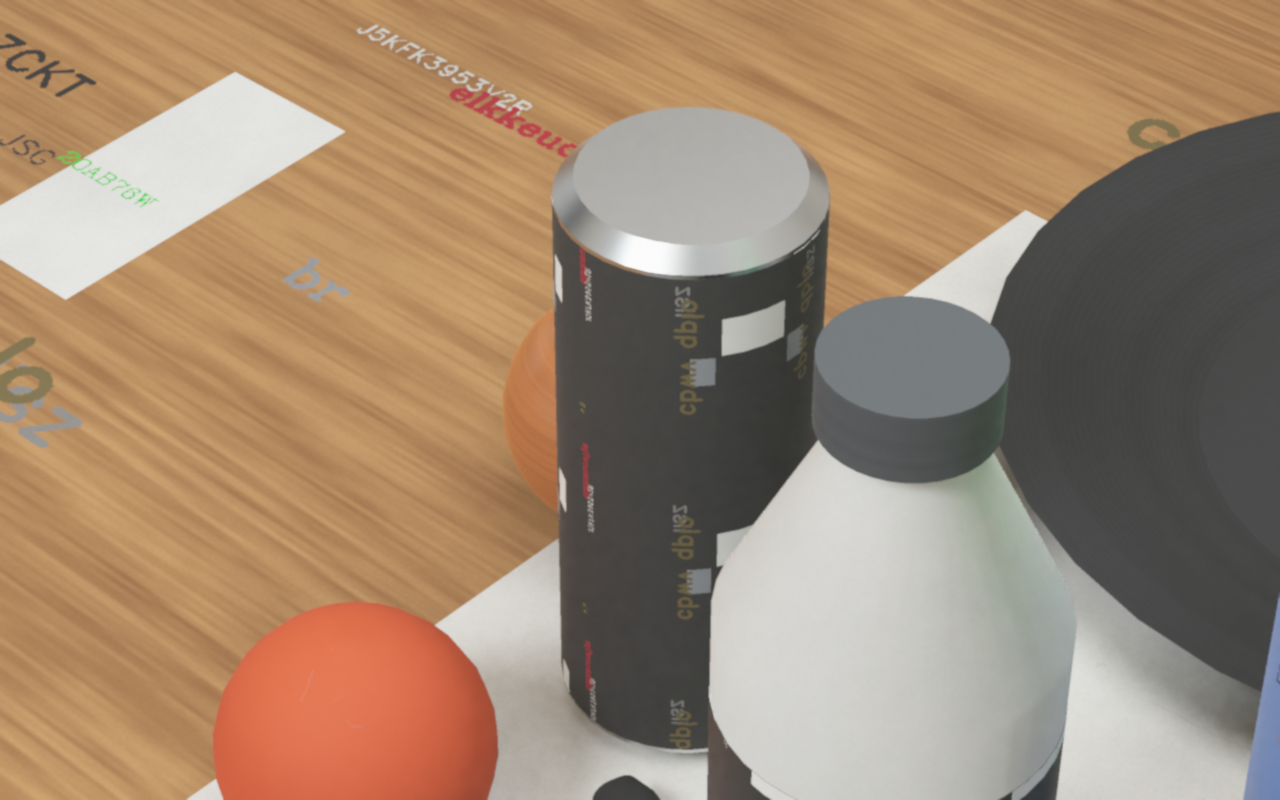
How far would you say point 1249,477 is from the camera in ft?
2.386

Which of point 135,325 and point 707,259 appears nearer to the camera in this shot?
point 707,259

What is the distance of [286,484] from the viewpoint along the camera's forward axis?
0.735 m

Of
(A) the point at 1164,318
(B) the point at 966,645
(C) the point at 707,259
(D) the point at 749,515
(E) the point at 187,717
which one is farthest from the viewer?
(A) the point at 1164,318

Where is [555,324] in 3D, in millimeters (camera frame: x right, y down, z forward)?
(-17, -15, 615)

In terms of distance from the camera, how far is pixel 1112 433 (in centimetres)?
72.8

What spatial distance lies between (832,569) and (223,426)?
29.0cm

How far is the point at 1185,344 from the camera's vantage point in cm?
76.1

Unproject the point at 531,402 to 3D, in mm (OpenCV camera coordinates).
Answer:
(-24, 1, 689)

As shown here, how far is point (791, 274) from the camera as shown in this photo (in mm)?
588

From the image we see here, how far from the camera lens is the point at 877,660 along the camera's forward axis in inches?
19.37

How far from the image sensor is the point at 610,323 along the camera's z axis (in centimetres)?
59.2

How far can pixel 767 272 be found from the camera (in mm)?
583

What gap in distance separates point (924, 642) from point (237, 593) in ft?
0.833

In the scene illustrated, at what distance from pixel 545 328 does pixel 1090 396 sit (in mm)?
134

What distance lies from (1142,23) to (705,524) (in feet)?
1.067

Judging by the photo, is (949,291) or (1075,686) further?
(949,291)

